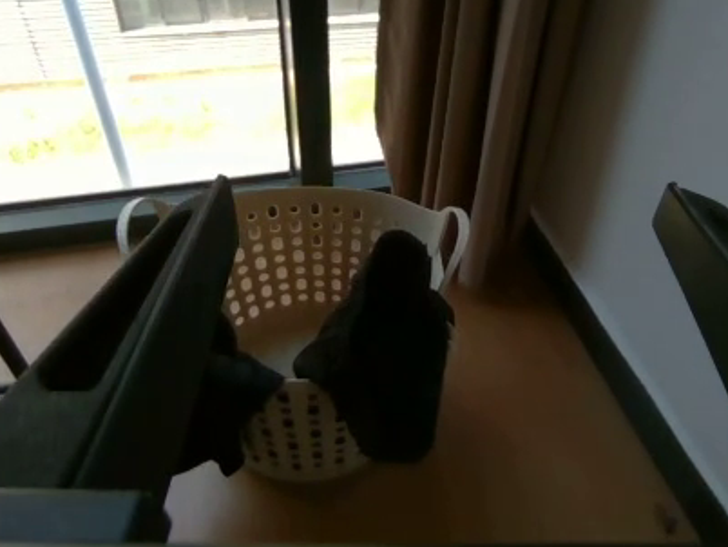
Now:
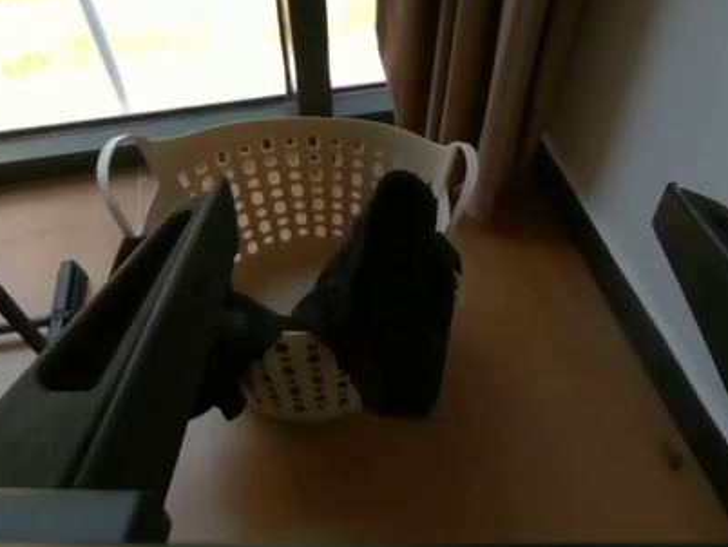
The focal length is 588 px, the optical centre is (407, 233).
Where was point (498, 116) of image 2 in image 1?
[487, 190]
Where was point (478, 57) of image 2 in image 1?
[466, 135]
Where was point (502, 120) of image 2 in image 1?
[490, 194]
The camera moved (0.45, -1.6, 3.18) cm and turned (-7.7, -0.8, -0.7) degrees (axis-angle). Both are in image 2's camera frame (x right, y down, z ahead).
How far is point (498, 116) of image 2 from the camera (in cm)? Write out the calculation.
Match in image 1: (487, 190)
Lens distortion: small
Without the rotation = (487, 190) rotated by (7.7, 0.8, 0.7) degrees = (498, 110)
Shift in y = 110 − 116 = -6 px, too small to triangulate
Depth by eye ≈ 102.0 cm
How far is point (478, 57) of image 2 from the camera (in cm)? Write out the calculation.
Match in image 1: (466, 135)
Lens distortion: small
Without the rotation = (466, 135) rotated by (7.7, 0.8, 0.7) degrees = (478, 52)
Shift in y = 52 − 57 = -5 px, too small to triangulate
Depth by eye ≈ 96.2 cm
